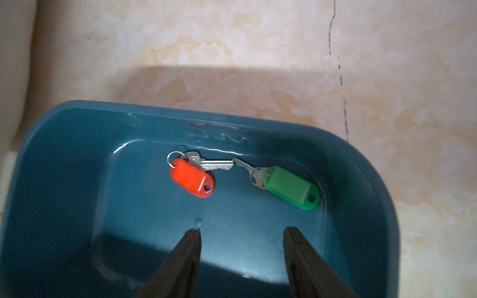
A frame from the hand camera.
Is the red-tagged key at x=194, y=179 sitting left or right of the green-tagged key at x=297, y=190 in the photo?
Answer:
left
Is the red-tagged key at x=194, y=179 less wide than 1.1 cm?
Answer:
no
